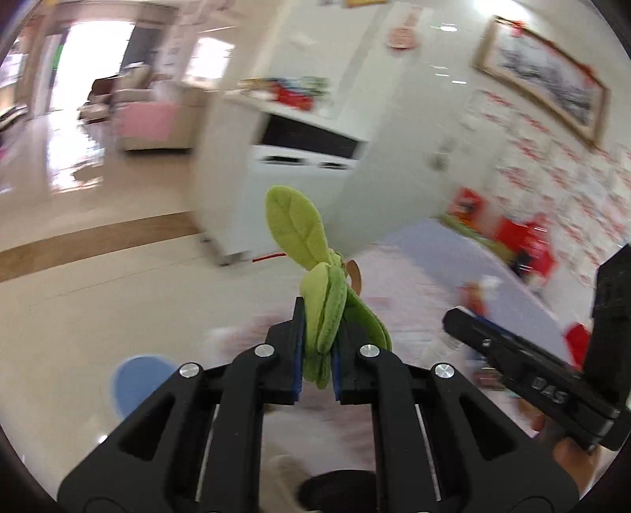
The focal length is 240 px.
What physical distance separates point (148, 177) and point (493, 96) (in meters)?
2.64

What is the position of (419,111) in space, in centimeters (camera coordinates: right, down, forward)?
(65.4, -84.6, 131.0)

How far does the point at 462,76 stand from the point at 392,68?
488 mm

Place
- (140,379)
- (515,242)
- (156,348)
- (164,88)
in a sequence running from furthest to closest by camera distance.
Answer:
(164,88), (515,242), (156,348), (140,379)

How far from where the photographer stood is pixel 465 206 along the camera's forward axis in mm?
1189

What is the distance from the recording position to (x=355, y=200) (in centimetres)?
170.3

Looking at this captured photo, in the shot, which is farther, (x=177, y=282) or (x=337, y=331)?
(x=177, y=282)

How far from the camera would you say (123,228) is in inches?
43.48

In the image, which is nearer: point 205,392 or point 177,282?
point 205,392

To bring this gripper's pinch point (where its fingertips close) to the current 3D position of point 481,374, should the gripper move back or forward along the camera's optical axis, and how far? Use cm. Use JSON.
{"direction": "forward", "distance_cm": 11.4}

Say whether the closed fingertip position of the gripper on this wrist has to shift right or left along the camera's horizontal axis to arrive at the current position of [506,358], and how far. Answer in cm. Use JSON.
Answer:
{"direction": "right", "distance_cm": 11.5}

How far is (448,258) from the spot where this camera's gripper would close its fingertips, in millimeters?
603

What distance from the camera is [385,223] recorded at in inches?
63.11

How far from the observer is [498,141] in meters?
1.06

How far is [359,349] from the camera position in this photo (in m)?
0.08

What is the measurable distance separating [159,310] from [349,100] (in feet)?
5.70

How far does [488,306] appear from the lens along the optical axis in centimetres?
32.9

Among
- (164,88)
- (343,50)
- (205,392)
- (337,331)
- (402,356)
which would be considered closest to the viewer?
(205,392)

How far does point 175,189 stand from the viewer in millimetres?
1711

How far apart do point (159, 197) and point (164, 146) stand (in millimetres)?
981

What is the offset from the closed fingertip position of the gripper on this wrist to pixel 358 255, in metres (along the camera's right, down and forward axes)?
(0.068, -0.014, 0.273)

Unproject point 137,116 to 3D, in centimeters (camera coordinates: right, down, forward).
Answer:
(-169.7, -119.9, 159.5)

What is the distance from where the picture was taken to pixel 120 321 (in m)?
0.70

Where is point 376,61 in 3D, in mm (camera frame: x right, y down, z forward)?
(415, -1287, 1338)

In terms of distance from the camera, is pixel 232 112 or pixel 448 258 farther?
pixel 232 112

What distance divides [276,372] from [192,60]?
3.78m

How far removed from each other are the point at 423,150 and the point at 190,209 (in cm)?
155.4
